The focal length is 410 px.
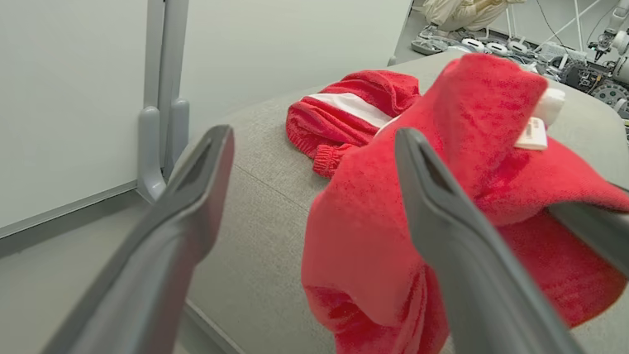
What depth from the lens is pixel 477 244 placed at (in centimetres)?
7.4

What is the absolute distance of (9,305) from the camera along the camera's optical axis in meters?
0.607

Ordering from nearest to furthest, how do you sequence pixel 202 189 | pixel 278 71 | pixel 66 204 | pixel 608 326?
pixel 202 189 < pixel 608 326 < pixel 66 204 < pixel 278 71

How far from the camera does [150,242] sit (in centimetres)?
7.2

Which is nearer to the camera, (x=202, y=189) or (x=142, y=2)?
(x=202, y=189)

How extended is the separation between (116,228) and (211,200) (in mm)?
791

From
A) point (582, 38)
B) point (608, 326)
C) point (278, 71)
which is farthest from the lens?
point (582, 38)

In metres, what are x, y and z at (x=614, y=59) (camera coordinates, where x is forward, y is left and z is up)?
(2.422, -1.862, 0.718)

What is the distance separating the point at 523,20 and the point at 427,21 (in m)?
1.197

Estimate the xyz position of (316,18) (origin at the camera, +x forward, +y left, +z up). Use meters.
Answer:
(1.004, -0.011, 0.411)

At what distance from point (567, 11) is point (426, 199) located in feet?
13.745

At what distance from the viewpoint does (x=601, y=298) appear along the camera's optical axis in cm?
17.4

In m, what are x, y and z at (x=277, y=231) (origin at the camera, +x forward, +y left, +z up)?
(0.445, 0.039, -0.057)

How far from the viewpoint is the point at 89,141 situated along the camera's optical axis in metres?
0.673

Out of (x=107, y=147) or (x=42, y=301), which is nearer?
(x=42, y=301)

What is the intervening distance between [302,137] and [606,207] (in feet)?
1.164

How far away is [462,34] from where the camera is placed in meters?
3.122

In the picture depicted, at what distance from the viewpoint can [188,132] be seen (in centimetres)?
84.6

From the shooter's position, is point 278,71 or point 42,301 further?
point 278,71

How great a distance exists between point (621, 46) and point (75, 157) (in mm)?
2904

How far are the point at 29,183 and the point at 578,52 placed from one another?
149.46 inches

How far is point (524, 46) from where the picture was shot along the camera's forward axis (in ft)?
10.486

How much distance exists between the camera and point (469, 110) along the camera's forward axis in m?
0.137
